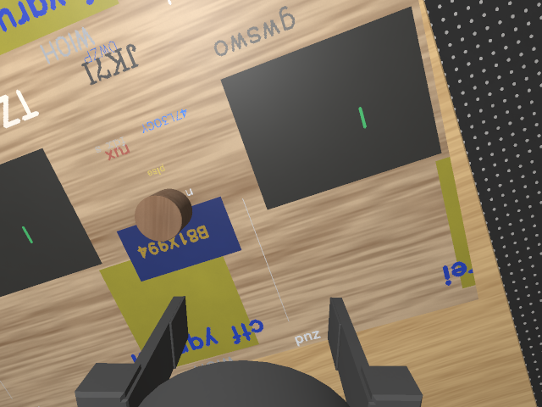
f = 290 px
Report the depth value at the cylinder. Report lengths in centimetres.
21.8
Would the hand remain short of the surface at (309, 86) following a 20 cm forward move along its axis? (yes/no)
No
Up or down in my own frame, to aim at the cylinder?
up
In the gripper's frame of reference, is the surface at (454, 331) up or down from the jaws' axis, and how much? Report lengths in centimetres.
down by 9.3
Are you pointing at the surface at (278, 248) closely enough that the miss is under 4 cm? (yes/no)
Yes
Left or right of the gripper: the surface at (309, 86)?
right
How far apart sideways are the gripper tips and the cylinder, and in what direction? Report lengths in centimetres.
left by 7.5
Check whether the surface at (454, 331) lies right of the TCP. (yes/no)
Yes
